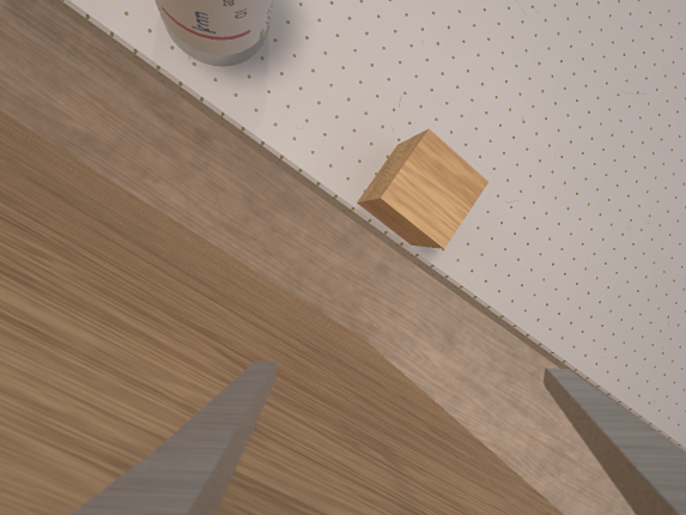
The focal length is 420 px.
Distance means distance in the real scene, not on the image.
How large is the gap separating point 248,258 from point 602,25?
3.251 feet

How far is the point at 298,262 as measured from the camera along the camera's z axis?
118.9 centimetres

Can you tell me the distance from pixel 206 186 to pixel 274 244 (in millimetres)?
232

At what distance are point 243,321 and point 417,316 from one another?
0.941 meters

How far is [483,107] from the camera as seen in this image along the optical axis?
0.844ft

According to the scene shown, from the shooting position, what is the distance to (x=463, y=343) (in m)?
1.332

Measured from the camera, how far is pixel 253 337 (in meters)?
0.373

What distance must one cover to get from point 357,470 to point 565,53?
0.928 feet

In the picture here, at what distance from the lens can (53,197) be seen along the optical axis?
42.2cm

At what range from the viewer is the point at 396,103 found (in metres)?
0.244

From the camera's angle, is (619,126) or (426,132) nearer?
(426,132)

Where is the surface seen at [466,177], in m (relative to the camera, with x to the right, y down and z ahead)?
(0.062, -0.040, 0.212)

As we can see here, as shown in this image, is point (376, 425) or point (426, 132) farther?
point (376, 425)

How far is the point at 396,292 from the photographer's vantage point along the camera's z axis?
4.153 feet

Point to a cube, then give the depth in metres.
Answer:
(424,191), 0.207 metres

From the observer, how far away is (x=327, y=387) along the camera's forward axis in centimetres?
36.3

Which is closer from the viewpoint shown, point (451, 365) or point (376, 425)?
point (376, 425)

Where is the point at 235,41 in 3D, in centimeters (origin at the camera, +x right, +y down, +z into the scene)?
(-4.8, -9.7, 19.3)
